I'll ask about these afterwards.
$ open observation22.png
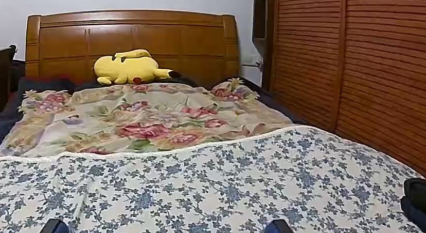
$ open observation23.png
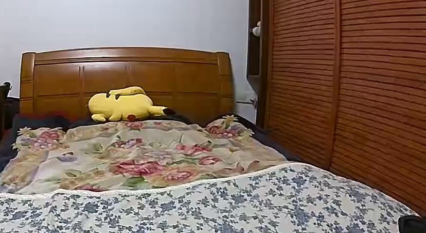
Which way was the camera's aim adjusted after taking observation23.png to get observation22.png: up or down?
Down.

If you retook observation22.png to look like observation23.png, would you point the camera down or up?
Up.

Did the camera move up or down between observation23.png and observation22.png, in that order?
Down.

